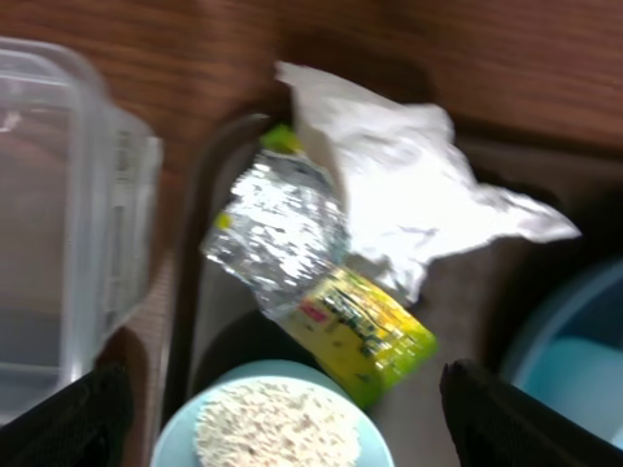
So which is further, the surface at x=105, y=318 or the surface at x=393, y=206? Tell me briefly.
The surface at x=393, y=206 is more distant.

Give me the direct distance from the surface at x=523, y=323 to the surface at x=380, y=151. In millimeters, please. Tell me briefly.
Just about 132 mm.

How far apart are the surface at x=434, y=135 and the surface at x=393, y=206 in real space, point to point in millimeters? Tell me briefly.
Around 39 mm, point to point.

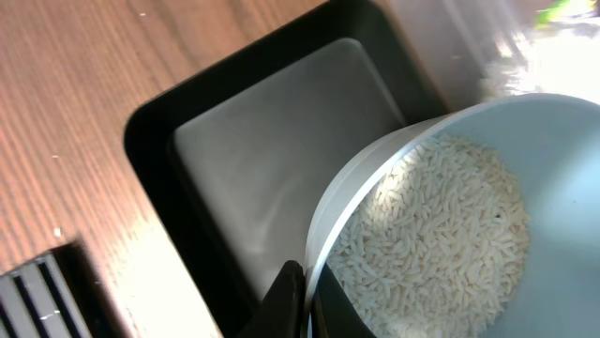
Give me the direct distance from the surface at x=131, y=41 to the surface at x=246, y=67. In millimeters, please. Tell me briefly.
Just about 103 mm.

How far apart are the surface at x=149, y=94 and the surface at x=118, y=238 in real space, point to point in millimeters? Tell me briefly.
Around 114 mm, point to point.

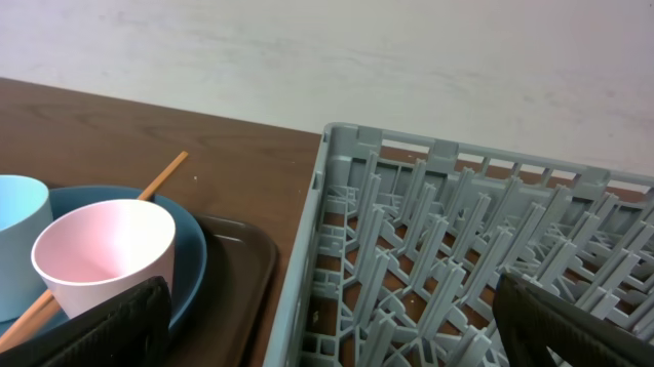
Give me the direct distance from the surface at x=310, y=287 to the surface at x=394, y=266. In millimeters, please. Tell me briefly.
Just about 92 mm.

How far apart are the surface at x=219, y=76 and the surface at x=248, y=288 in real space, point to point in millimeters? Tell me briefly.
Around 396 mm, point to point.

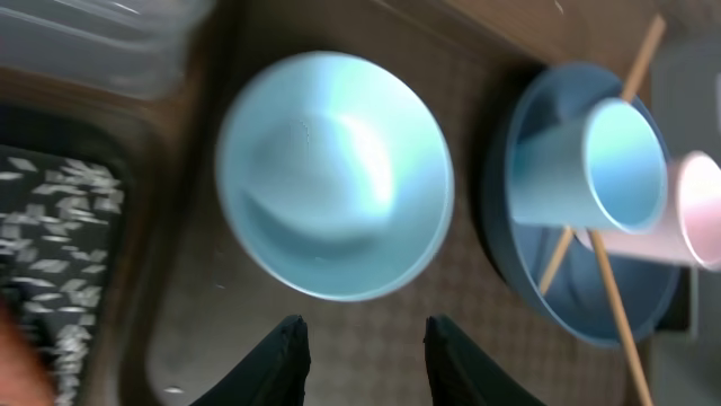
Give me the direct distance from the surface at x=463, y=56 to the surface at x=308, y=105. In millimeters, please. Tell me briefly.
Just about 142 mm.

How far apart are the surface at x=156, y=121 and the surface at x=160, y=327 in real space, point to point in millimeters? Tell me briefly.
Around 103 mm, point to point.

